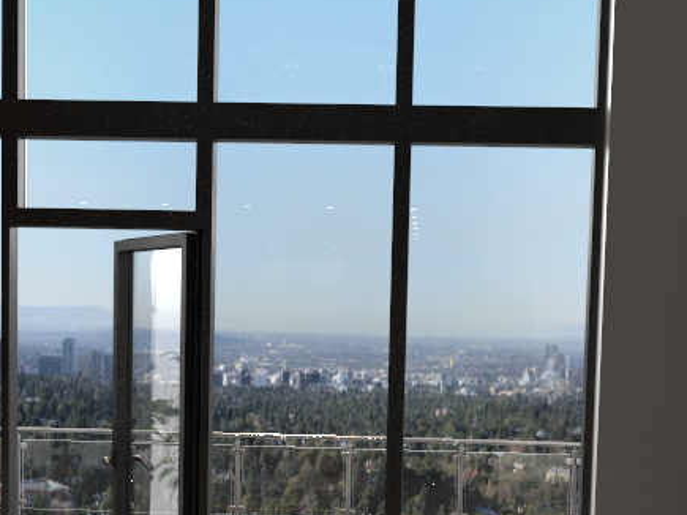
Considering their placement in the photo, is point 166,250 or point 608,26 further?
point 166,250

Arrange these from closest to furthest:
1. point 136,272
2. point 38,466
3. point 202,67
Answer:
point 202,67
point 136,272
point 38,466

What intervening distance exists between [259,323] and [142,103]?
1.07 m

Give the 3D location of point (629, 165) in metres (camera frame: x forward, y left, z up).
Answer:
(5.83, -1.18, 0.37)

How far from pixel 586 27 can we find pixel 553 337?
52.5 inches

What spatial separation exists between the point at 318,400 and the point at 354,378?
0.19 m

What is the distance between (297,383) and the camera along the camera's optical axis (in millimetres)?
6131

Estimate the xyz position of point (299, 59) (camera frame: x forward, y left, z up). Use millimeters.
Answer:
(6209, 192, 850)

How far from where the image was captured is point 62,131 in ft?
20.2

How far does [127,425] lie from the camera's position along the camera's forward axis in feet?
22.2

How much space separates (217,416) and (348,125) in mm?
1394

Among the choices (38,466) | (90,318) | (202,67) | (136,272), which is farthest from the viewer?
(90,318)

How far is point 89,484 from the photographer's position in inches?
425

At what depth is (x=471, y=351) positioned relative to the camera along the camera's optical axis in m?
6.09

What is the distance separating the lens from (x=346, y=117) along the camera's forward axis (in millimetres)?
6077

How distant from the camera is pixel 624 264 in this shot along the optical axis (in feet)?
19.0

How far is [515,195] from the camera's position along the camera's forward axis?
6121 millimetres

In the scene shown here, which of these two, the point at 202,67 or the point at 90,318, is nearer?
the point at 202,67

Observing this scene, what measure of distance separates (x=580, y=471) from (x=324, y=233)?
154cm

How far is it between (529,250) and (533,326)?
1.08 feet

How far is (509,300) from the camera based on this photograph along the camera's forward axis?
609 centimetres

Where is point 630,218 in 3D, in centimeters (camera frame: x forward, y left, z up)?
(581, -119, 15)
